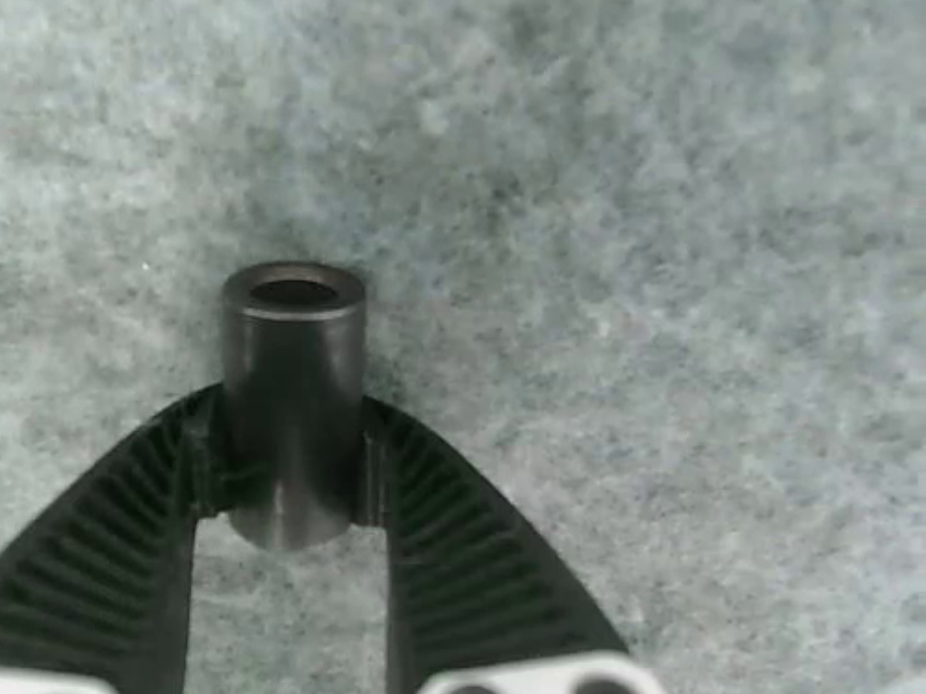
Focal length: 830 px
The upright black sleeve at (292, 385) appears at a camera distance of 4.0 in.
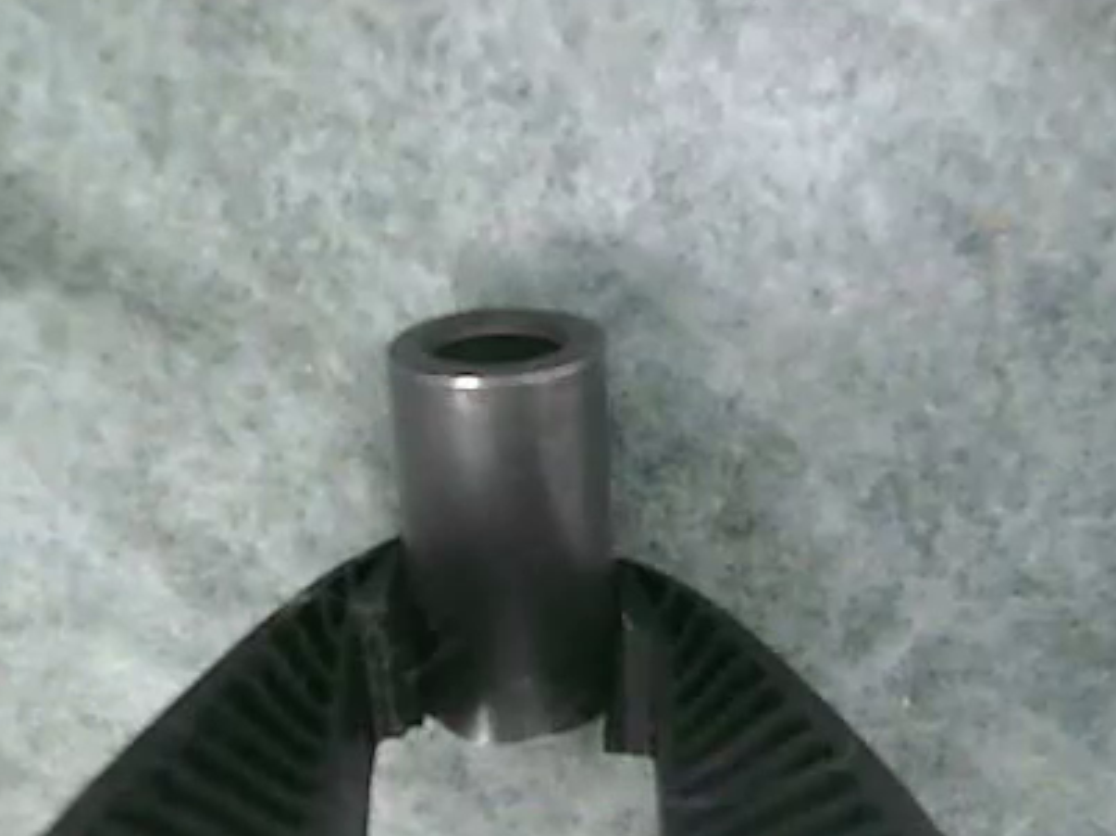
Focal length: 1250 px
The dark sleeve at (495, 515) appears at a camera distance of 4.1 in.
